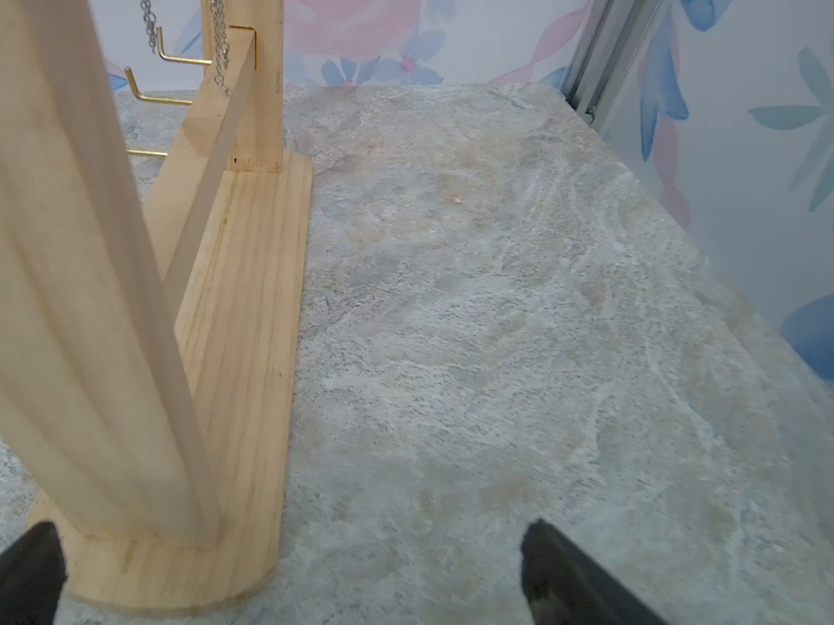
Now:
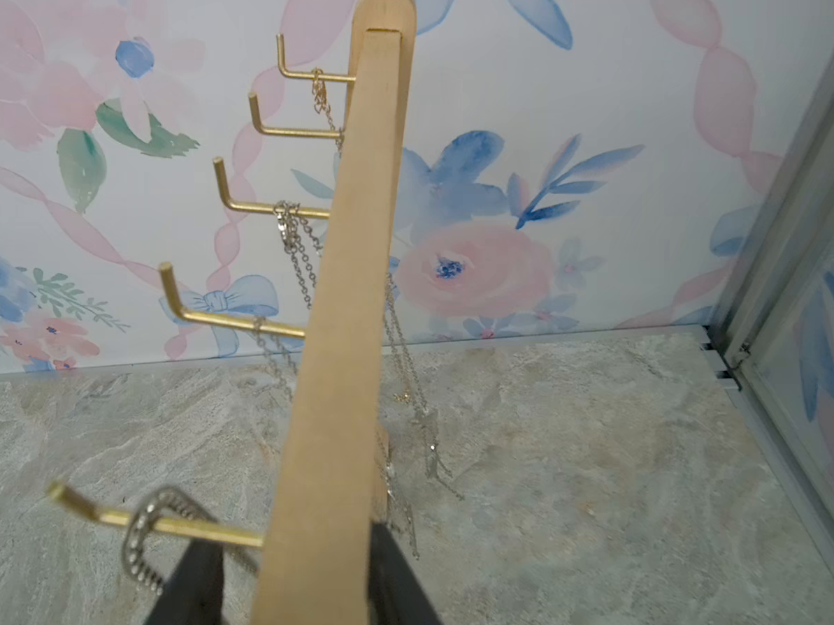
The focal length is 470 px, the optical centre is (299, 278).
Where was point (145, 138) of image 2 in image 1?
out of view
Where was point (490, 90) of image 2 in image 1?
out of view
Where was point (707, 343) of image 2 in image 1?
[562, 95]
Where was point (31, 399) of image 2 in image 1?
out of view
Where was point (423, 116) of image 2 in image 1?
out of view
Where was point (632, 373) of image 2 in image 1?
[496, 108]
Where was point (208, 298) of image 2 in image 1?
out of view
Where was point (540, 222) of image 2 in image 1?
out of view
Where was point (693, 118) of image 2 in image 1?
out of view
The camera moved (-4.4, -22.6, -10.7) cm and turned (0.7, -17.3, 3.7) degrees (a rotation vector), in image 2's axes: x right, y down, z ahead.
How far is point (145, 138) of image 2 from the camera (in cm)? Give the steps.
Same point in image 1: out of view, so can't triangulate
Depth by eye: about 41.4 cm
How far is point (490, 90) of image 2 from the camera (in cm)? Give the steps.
Same point in image 1: out of view, so can't triangulate
Depth by eye: about 34.9 cm
